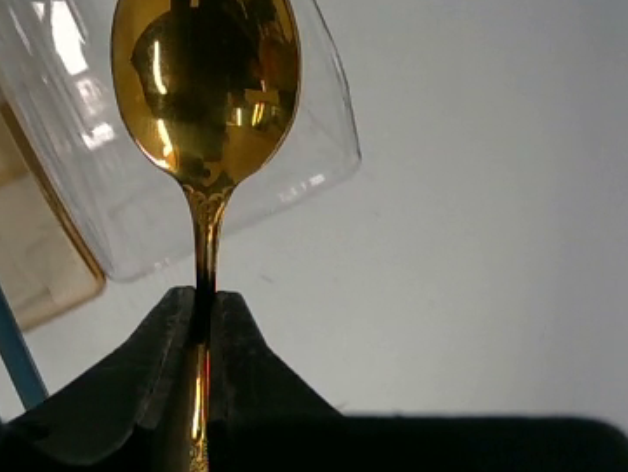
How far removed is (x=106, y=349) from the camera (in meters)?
0.29

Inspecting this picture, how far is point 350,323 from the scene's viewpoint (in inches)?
14.10

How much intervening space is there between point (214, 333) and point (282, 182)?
0.566 feet

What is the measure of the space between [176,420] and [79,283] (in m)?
0.11

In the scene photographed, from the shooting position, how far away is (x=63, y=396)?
0.274ft

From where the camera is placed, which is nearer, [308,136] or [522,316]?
[308,136]

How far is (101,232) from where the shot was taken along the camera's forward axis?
0.826ft

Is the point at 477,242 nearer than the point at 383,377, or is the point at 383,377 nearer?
the point at 477,242

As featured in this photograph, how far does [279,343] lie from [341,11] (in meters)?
0.17

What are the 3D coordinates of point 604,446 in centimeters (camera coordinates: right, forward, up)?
(1.5, 3.7, -1.1)

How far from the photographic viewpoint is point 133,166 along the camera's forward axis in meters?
0.24

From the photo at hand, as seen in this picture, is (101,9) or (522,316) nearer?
(101,9)

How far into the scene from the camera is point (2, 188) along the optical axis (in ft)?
0.71

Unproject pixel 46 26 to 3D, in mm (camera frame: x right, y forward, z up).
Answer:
(-81, 195, 63)

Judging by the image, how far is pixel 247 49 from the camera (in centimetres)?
11.6

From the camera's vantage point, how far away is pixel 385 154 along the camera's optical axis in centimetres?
29.6

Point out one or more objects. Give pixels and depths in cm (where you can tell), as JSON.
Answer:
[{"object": "clear container", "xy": [82, 23]}, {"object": "gold spoon", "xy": [204, 58], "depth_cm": 11.5}]

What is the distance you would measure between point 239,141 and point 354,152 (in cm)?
16.8
